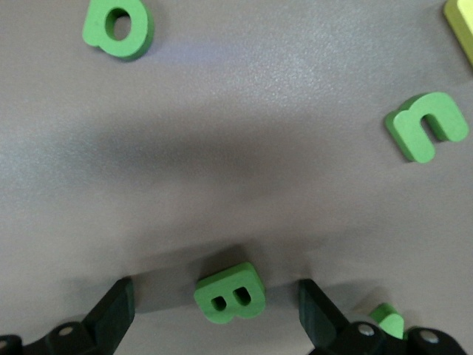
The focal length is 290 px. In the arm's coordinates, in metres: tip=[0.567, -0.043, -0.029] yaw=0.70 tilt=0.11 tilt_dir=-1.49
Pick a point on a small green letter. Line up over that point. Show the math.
Small green letter: at (104, 12)
Spot straight below the gripper: (219, 282)
Gap right in the picture ≈ -0.038 m
Gap up in the picture ≈ 0.132 m
Picture right, in the arm's axes = (cos(yaw), sin(yaw)) = (cos(0.70), sin(0.70)) = (0.765, 0.644)
Picture up, in the arm's axes = (-sin(yaw), cos(yaw)) = (-0.644, 0.765)
Move = gap right * picture right + gap up * picture up = -0.038 * (0.765, 0.644) + 0.132 * (-0.644, 0.765) = (-0.114, 0.077) m
New position = tip + move = (0.567, -0.043) + (-0.114, 0.077) = (0.453, 0.034) m
Length of the move = sqrt((-0.114)^2 + 0.077^2) = 0.138 m
Lined up to begin with (within 0.02 m)? 0.138 >= 0.02, so no
